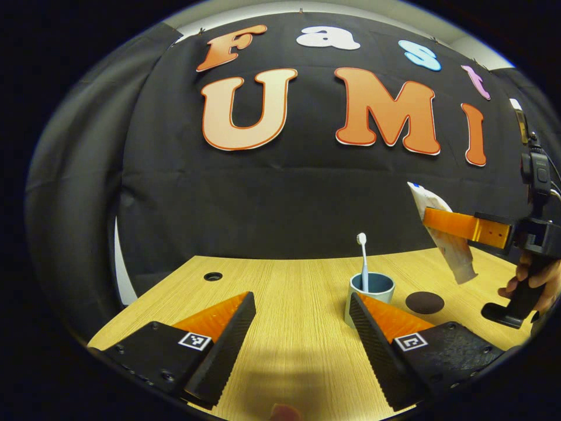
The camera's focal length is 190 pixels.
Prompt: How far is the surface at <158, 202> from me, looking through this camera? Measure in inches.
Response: Looks like 24.9 in.

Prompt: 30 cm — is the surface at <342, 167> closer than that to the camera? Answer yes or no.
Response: no

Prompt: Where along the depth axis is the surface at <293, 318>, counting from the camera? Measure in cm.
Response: It's roughly 32.3 cm from the lens.

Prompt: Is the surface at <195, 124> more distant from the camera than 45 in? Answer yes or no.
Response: no

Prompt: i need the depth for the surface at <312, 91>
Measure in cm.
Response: Approximately 48.3 cm.

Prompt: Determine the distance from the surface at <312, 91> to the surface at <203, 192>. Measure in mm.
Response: Around 528 mm.

